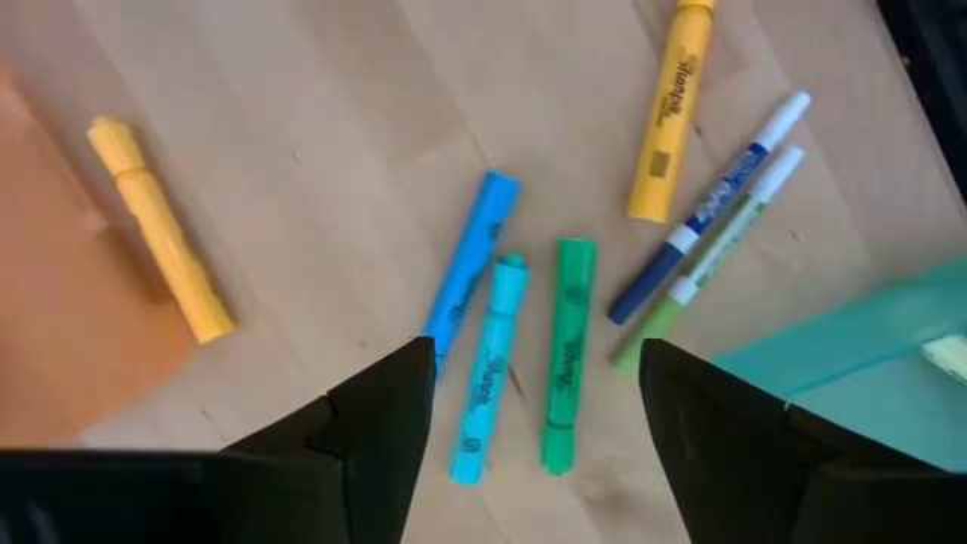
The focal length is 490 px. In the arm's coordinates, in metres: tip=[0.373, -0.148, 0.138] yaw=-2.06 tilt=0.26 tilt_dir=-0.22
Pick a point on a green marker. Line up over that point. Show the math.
Green marker: pixel (570, 358)
Spot straight below the gripper: (528, 287)
Gap right in the picture ≈ 0.020 m
Gap up in the picture ≈ -0.033 m
Picture right, in the arm's axes = (cos(yaw), sin(yaw)) = (cos(-2.06), sin(-2.06)) = (-0.470, -0.883)
Picture up, in the arm's axes = (-sin(yaw), cos(yaw)) = (0.883, -0.470)
Move = gap right * picture right + gap up * picture up = 0.020 * (-0.470, -0.883) + (-0.033) * (0.883, -0.470) = (-0.039, -0.002) m
New position = tip + move = (0.373, -0.148) + (-0.039, -0.002) = (0.334, -0.150) m
Distance to move = sqrt((-0.039)^2 + (-0.002)^2) = 0.039 m
Lined up before the move (within 0.02 m)? 0.039 >= 0.02, so no
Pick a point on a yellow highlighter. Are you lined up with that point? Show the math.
Yellow highlighter: pixel (670, 111)
Spot straight below the gripper: (528, 287)
Gap right in the picture ≈ 0.063 m
Gap up in the picture ≈ 0.081 m
Picture right, in the arm's axes = (cos(yaw), sin(yaw)) = (cos(-2.06), sin(-2.06)) = (-0.470, -0.883)
Picture up, in the arm's axes = (-sin(yaw), cos(yaw)) = (0.883, -0.470)
Move = gap right * picture right + gap up * picture up = 0.063 * (-0.470, -0.883) + 0.081 * (0.883, -0.470) = (0.042, -0.094) m
New position = tip + move = (0.373, -0.148) + (0.042, -0.094) = (0.415, -0.242) m
Distance to move = sqrt(0.042^2 + (-0.094)^2) = 0.103 m
Lined up (within 0.02 m)? 0.103 >= 0.02, so no
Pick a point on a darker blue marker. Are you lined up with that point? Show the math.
Darker blue marker: pixel (467, 272)
Spot straight below the gripper: (528, 287)
Gap right in the picture ≈ -0.029 m
Gap up in the picture ≈ 0.008 m
Picture right, in the arm's axes = (cos(yaw), sin(yaw)) = (cos(-2.06), sin(-2.06)) = (-0.470, -0.883)
Picture up, in the arm's axes = (-sin(yaw), cos(yaw)) = (0.883, -0.470)
Move = gap right * picture right + gap up * picture up = -0.029 * (-0.470, -0.883) + 0.008 * (0.883, -0.470) = (0.021, 0.022) m
New position = tip + move = (0.373, -0.148) + (0.021, 0.022) = (0.394, -0.126) m
Distance to move = sqrt(0.021^2 + 0.022^2) = 0.030 m
Lined up (within 0.02 m)? 0.030 >= 0.02, so no
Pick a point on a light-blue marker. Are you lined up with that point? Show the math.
Light-blue marker: pixel (490, 370)
Spot straight below the gripper: (528, 287)
Gap right in the picture ≈ -0.019 m
Gap up in the picture ≈ -0.041 m
Picture right, in the arm's axes = (cos(yaw), sin(yaw)) = (cos(-2.06), sin(-2.06)) = (-0.470, -0.883)
Picture up, in the arm's axes = (-sin(yaw), cos(yaw)) = (0.883, -0.470)
Move = gap right * picture right + gap up * picture up = -0.019 * (-0.470, -0.883) + (-0.041) * (0.883, -0.470) = (-0.027, 0.036) m
New position = tip + move = (0.373, -0.148) + (-0.027, 0.036) = (0.346, -0.112) m
Distance to move = sqrt((-0.027)^2 + 0.036^2) = 0.045 m
Lined up (within 0.02 m)? 0.045 >= 0.02, so no
